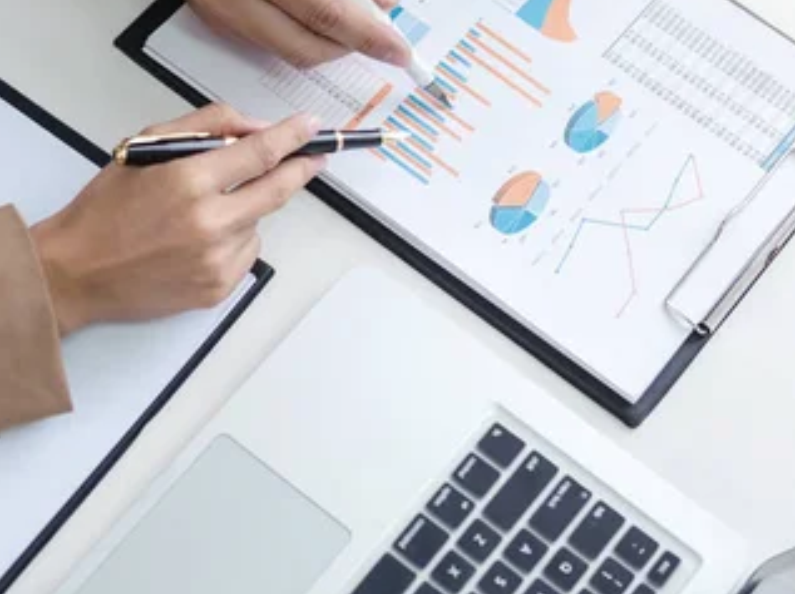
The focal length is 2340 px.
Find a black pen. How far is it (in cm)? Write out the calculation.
Position in the image: (214, 141)
Edges: (114, 151), (402, 139)
Apparent size = √((402 - 114)² + (151 - 139)²) = 288 px
Physical size ≈ 13.8 cm
Distance = focal length · physical size / apparent size = 2340 · 13.8 / 288 = 112.1 cm
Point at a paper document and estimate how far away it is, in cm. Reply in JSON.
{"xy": [542, 101], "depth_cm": 117.8}
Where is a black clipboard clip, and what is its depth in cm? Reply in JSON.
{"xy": [761, 251], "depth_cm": 115.5}
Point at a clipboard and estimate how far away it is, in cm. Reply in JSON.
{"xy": [470, 291], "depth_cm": 114.6}
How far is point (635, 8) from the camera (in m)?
1.21
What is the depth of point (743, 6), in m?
1.22
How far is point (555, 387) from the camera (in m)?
1.14
